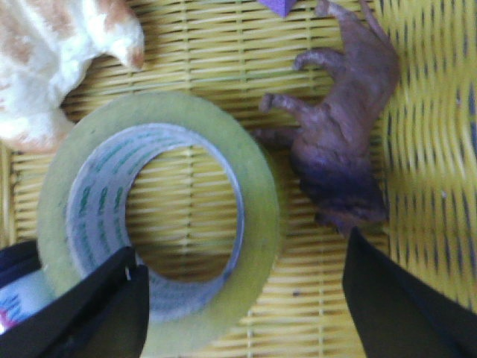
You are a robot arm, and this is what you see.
Q: Turned upside down by a half turn, would the image show the croissant at (52, 39) in its left half?
A: no B: yes
A: A
Q: Which of the image's two halves, right or left, should you print if you want the tape at (97, 164) out of the print?
A: left B: right
A: B
